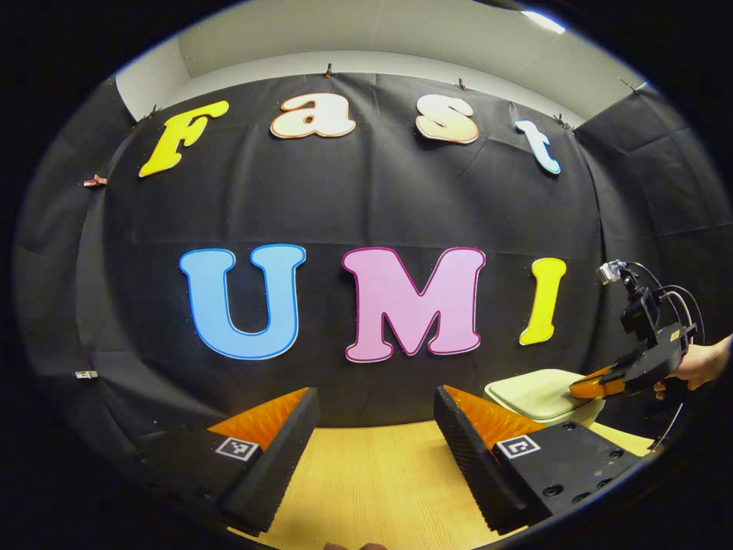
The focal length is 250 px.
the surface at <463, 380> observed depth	59 centimeters
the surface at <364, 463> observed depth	44 centimeters
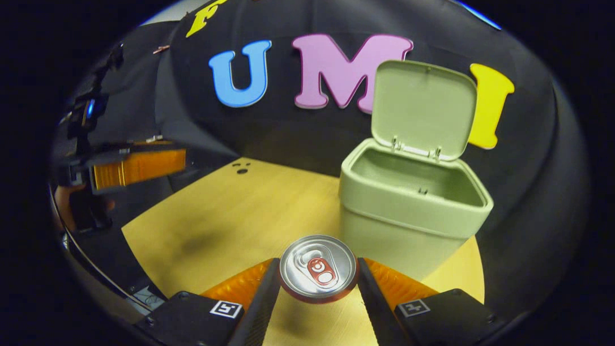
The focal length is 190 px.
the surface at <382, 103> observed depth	30 centimeters
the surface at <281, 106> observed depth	60 centimeters
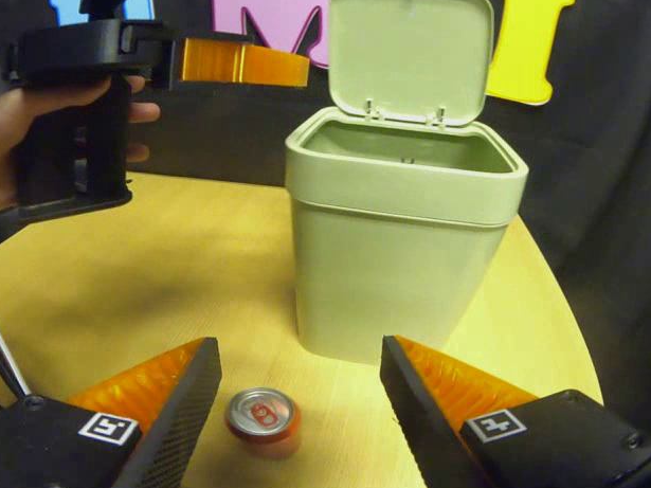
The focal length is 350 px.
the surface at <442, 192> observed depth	23 centimeters
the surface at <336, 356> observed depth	40 centimeters
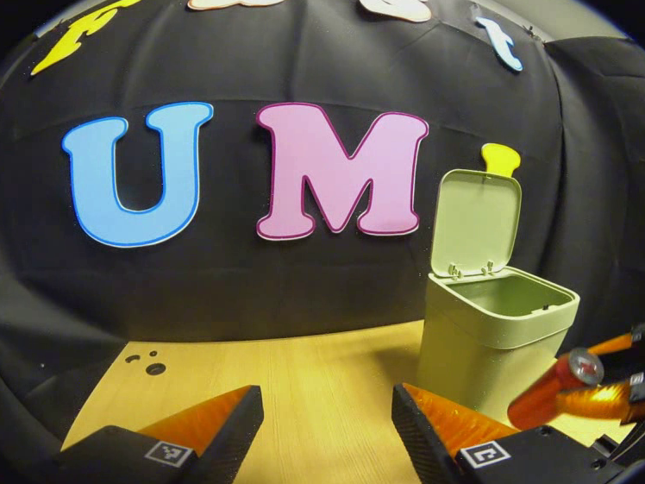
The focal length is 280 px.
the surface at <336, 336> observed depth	68 centimeters
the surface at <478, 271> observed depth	45 centimeters
